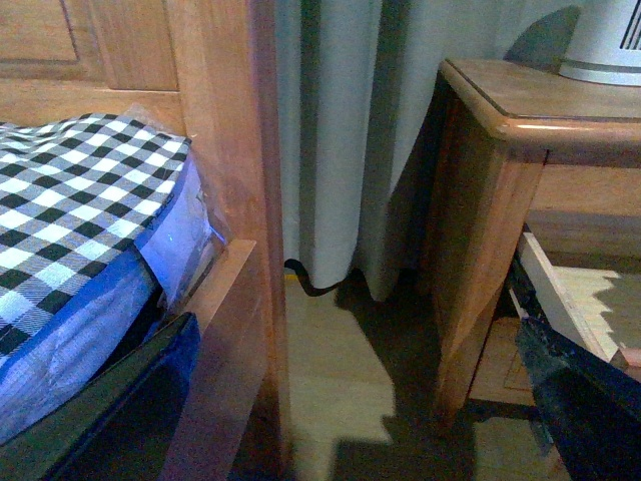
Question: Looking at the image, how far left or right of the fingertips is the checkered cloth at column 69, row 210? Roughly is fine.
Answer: Left: 5 in.

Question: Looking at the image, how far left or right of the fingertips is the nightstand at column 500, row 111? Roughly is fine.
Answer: Right: 6 in.

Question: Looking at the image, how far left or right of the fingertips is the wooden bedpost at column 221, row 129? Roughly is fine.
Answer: Left: 3 in.

